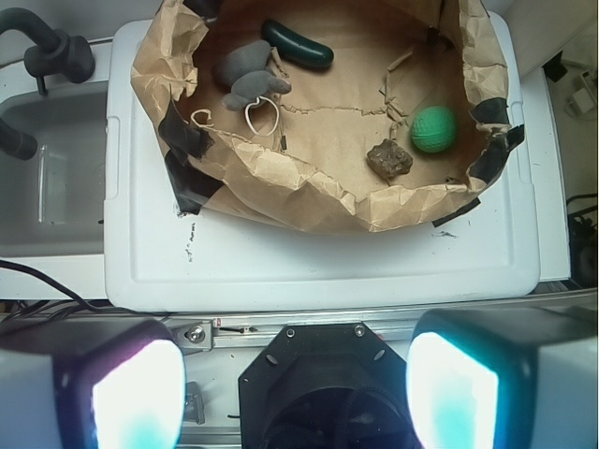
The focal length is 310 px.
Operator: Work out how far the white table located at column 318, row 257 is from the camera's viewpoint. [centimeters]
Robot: 28.8 centimeters.
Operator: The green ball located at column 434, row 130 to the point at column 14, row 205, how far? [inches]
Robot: 16.8 inches.
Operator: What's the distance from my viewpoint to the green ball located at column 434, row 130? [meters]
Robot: 0.265 meters.
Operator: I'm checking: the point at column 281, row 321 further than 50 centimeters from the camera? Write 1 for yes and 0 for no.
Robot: 0
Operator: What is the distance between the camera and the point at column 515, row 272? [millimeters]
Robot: 280 millimeters.
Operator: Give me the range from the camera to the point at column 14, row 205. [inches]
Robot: 12.1 inches.
